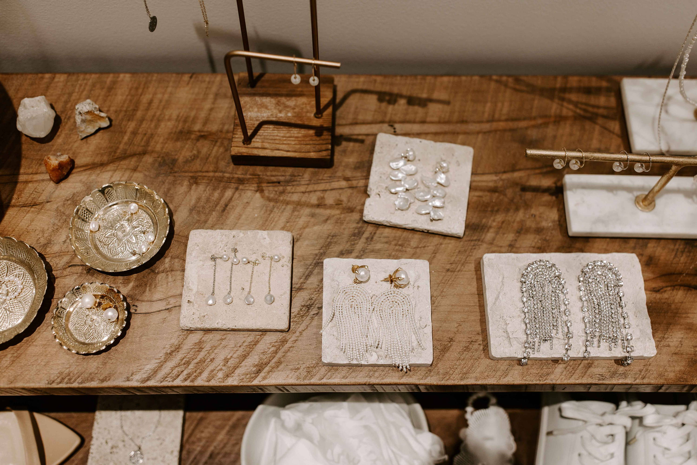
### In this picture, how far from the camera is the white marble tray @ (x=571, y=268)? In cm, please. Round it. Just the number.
51

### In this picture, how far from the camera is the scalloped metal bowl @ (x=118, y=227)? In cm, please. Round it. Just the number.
52

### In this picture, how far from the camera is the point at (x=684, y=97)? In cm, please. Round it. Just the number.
55

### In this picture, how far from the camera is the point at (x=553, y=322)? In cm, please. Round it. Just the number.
49

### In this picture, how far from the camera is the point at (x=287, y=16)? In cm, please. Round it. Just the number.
56

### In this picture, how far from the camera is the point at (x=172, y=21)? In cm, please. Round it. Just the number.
56

